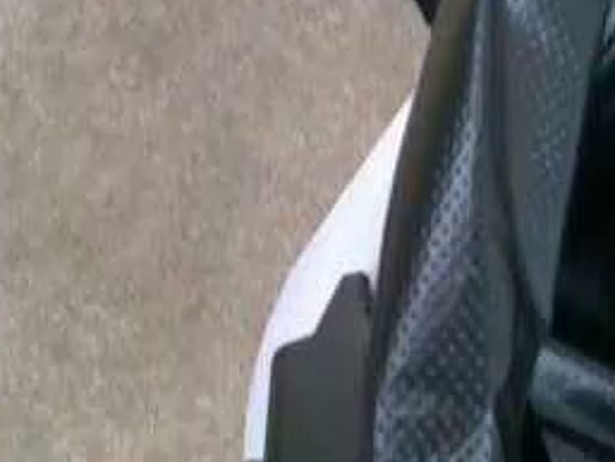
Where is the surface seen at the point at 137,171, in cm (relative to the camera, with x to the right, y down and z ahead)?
(-10.0, -2.5, 46.4)

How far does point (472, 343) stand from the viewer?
0.09 metres

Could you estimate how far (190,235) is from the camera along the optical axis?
0.48 meters

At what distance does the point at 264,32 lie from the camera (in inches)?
20.81

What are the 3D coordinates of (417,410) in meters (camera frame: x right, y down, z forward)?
(0.012, 0.015, 0.084)

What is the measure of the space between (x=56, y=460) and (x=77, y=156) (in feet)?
0.42

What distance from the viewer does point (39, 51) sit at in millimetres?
432

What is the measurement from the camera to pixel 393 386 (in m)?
0.09

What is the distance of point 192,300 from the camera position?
0.48 metres

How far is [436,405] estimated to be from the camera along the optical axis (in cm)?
8.4

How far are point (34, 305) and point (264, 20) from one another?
210 mm

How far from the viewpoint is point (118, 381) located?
45.0 cm

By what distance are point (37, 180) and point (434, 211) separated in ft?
1.23

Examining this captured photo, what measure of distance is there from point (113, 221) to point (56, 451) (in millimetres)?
103

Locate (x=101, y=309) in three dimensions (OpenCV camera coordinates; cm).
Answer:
(-11.8, 3.5, 44.5)

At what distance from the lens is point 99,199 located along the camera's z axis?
449mm
